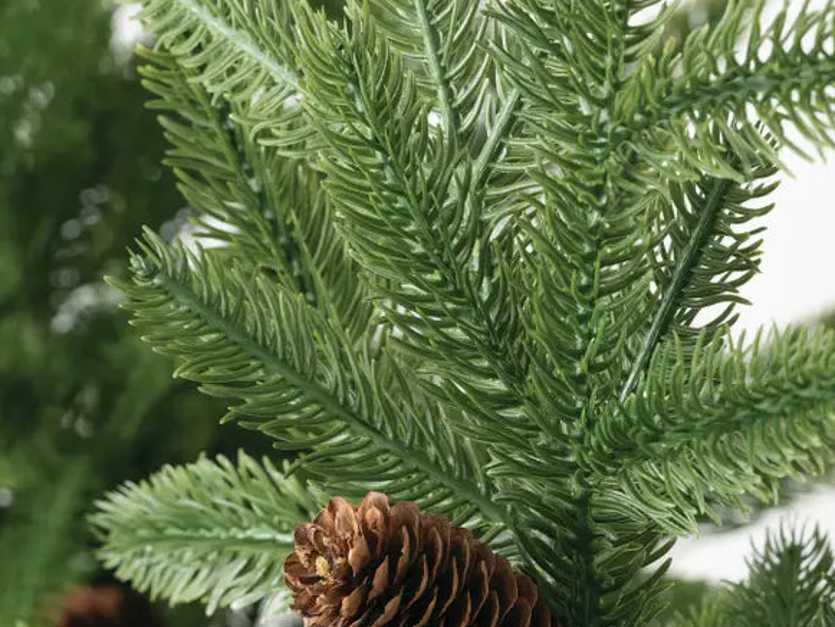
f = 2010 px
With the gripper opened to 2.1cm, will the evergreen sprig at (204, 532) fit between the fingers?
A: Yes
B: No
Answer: B: No
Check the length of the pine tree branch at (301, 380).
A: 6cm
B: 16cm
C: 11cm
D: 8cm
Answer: D: 8cm
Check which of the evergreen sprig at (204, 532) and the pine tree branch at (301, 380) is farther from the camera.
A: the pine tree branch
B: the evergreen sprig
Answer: B: the evergreen sprig
